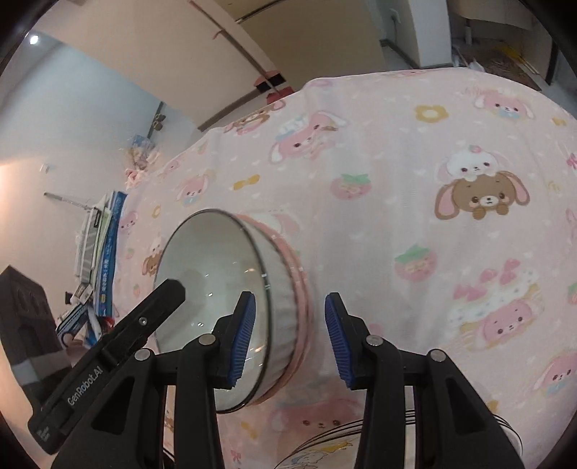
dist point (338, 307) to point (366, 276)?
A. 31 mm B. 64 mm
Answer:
B.
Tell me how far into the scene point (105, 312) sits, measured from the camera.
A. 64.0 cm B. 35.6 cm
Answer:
B.
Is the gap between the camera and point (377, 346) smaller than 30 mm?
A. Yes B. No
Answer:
B.
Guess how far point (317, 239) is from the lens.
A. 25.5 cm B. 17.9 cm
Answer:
B.
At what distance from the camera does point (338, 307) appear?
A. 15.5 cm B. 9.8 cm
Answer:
B.
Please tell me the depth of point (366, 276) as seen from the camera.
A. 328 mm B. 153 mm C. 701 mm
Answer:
B.
